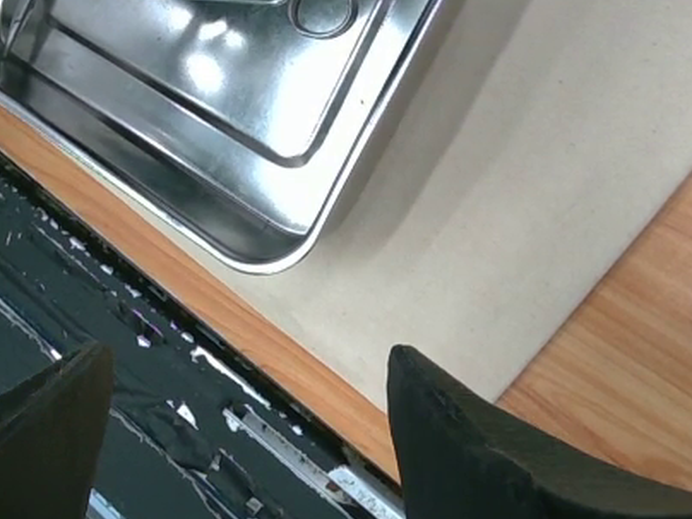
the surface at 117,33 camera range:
0.309m
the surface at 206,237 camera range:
0.256m
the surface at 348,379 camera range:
0.292m
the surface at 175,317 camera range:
0.328m
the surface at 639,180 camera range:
0.242m
